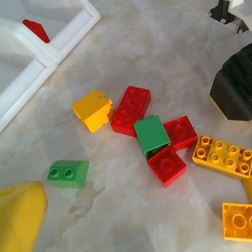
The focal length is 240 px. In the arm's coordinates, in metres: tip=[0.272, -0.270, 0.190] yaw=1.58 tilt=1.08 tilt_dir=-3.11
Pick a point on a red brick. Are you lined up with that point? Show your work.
Red brick: pixel (166, 165)
Going straight down, the gripper lands at: (169, 245)
Offset right in the picture ≈ -0.002 m
Offset up in the picture ≈ 0.075 m
Picture right, in the arm's axes = (cos(yaw), sin(yaw)) = (cos(1.58), sin(1.58)) = (-0.009, 1.000)
Picture up, in the arm's axes = (-sin(yaw), cos(yaw)) = (-1.000, -0.009)
Move = offset right × picture right + offset up × picture up = -0.002 × (-0.009, 1.000) + 0.075 × (-1.000, -0.009) = (-0.075, -0.003) m
Goal = tip + move = (0.272, -0.270) + (-0.075, -0.003) = (0.197, -0.273) m
Length of the move = √((-0.075)² + (-0.003)²) = 0.075 m
Lined up (within 0.02 m)? 0.075 ≥ 0.02, so no
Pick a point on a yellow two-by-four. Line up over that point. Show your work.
Yellow two-by-four: pixel (224, 155)
Going straight down, the gripper lands at: (169, 245)
Offset right in the picture ≈ 0.062 m
Offset up in the picture ≈ 0.085 m
Picture right, in the arm's axes = (cos(yaw), sin(yaw)) = (cos(1.58), sin(1.58)) = (-0.009, 1.000)
Picture up, in the arm's axes = (-sin(yaw), cos(yaw)) = (-1.000, -0.009)
Move = offset right × picture right + offset up × picture up = 0.062 × (-0.009, 1.000) + 0.085 × (-1.000, -0.009) = (-0.086, 0.061) m
Goal = tip + move = (0.272, -0.270) + (-0.086, 0.061) = (0.186, -0.209) m
Length of the move = √((-0.086)² + 0.061²) = 0.105 m
Lined up before the move (within 0.02 m)? 0.105 ≥ 0.02, so no
